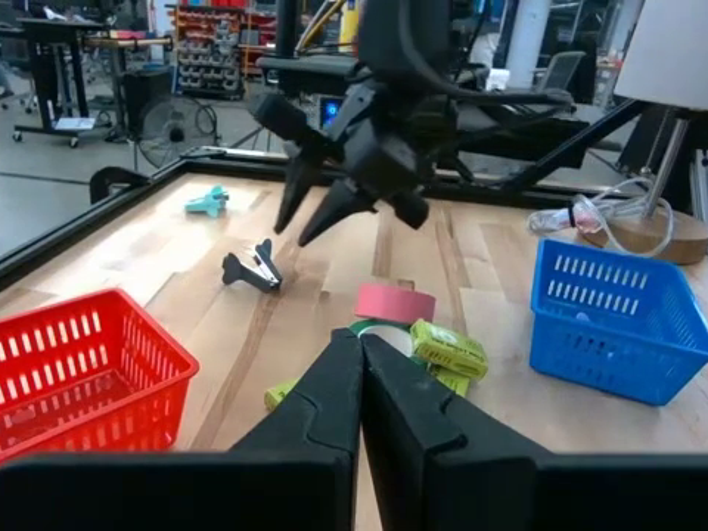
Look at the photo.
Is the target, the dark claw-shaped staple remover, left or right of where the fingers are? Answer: left
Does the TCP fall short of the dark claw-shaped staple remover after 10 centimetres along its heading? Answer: yes
